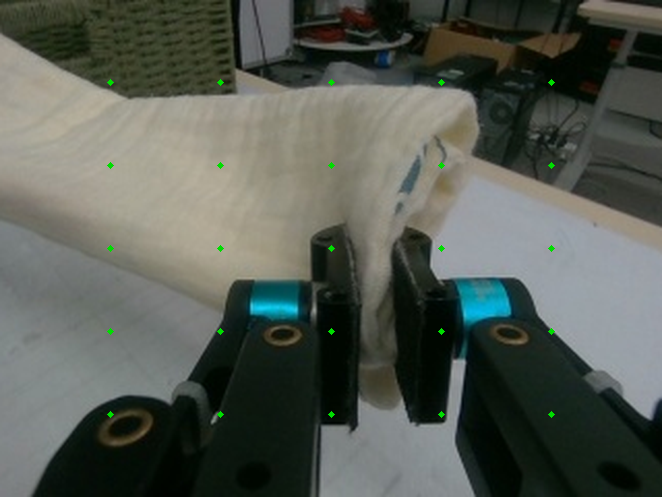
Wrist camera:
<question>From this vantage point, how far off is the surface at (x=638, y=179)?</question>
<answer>Approximately 1.84 meters.</answer>
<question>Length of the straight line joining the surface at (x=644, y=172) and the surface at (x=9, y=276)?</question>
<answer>Approximately 2.23 meters.</answer>
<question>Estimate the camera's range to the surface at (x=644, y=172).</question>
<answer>Approximately 1.89 meters.</answer>
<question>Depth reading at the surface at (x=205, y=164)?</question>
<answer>Approximately 0.15 meters.</answer>
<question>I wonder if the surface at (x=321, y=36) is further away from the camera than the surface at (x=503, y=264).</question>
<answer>Yep.</answer>
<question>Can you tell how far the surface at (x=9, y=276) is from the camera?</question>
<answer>Approximately 0.27 meters.</answer>
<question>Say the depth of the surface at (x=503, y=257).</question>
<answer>Approximately 0.31 meters.</answer>
